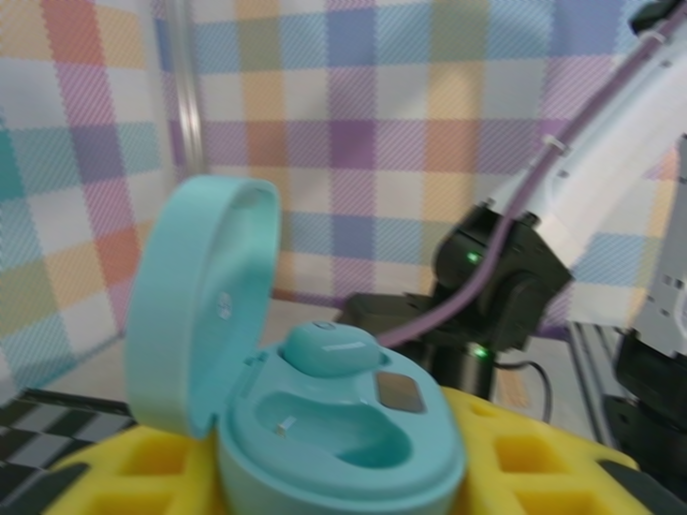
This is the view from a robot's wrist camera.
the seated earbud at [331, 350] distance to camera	8.0 cm
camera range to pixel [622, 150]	26.7 cm
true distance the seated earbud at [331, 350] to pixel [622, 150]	27.6 cm
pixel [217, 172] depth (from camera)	88.6 cm
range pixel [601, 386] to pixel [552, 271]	39.7 cm
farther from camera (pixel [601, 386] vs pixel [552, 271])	pixel [601, 386]
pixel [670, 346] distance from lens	37.3 cm
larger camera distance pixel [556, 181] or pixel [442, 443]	pixel [556, 181]
